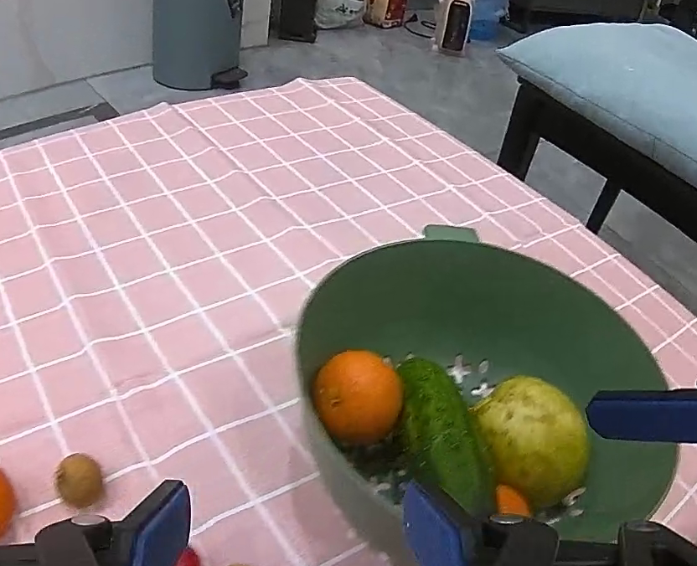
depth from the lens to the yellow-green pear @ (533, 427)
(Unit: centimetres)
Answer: ~29.2 centimetres
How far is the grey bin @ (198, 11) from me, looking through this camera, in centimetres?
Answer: ~149.9 centimetres
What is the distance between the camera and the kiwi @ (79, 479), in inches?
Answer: ~10.6 inches
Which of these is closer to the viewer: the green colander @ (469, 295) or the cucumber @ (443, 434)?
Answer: the cucumber
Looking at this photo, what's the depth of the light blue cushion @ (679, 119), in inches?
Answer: ~23.5 inches
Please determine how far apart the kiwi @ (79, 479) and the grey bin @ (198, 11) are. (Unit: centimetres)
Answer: ~149.6 centimetres
